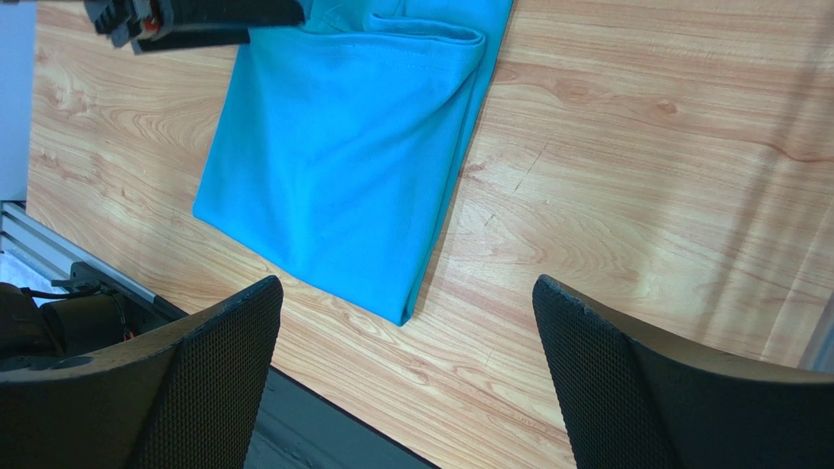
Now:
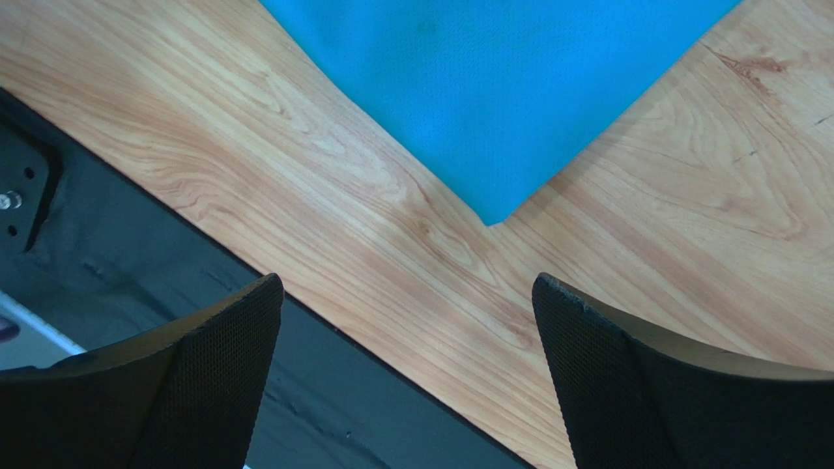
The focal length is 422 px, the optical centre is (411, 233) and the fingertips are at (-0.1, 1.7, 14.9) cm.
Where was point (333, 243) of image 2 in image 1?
[306, 339]
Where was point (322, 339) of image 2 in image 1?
[314, 406]
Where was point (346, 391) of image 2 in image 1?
[335, 443]
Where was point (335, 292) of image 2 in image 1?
[315, 371]
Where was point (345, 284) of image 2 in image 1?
[318, 364]
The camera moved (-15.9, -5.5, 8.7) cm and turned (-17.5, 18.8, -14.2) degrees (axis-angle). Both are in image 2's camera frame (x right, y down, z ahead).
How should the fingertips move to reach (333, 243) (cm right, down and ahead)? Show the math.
Match in image 1: (306, 339)
Lens distortion: small
Corrected for the turn = (306, 339) rotated by (17.5, -18.8, 14.2) degrees = (134, 162)
Parallax in x = 134 − 333 = -199 px
Pixels from centre = 134 − 411 = -277 px
Depth = (focal length × move right − pixels from centre × move ahead) / parallax = (422 × (-15.9) − (-277) × 8.7) / (-199) = (-6709.8 − (-2409.9)) / (-199) = -4299.9 / (-199) = 21.6 cm
Right of the camera = (x − centre x) × depth / focal length = (333 − 411) × 21.6 / 422 = -4.0 cm
Down from the camera = (y − centre y) × depth / focal length = (243 − 233) × 21.6 / 422 = 0.5 cm
From the fingertips = (right, down, depth) − fingertips = (-4.0, 0.5, 21.6) − (-0.1, 1.7, 14.9) = (-3.9, -1.2, 6.7) cm
Between the fingers? no
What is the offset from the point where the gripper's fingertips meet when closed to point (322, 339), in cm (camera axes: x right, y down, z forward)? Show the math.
Match in image 1: (314, 406)
Lens distortion: small
Corrected for the turn = (314, 406) rotated by (17.5, -18.8, 14.2) degrees = (135, 235)
Parallax in x = 135 − 322 = -187 px
Pixels from centre = 135 − 411 = -276 px
Depth = (focal length × move right − pixels from centre × move ahead) / parallax = (422 × (-15.9) − (-276) × 8.7) / (-187) = (-6709.8 − (-2401.2)) / (-187) = -4308.6 / (-187) = 23.0 cm
Right of the camera = (x − centre x) × depth / focal length = (322 − 411) × 23.0 / 422 = -4.9 cm
Down from the camera = (y − centre y) × depth / focal length = (339 − 233) × 23.0 / 422 = 5.8 cm
From the fingertips = (right, down, depth) − fingertips = (-4.9, 5.8, 23.0) − (-0.1, 1.7, 14.9) = (-4.8, 4.1, 8.1) cm
Between the fingers? no
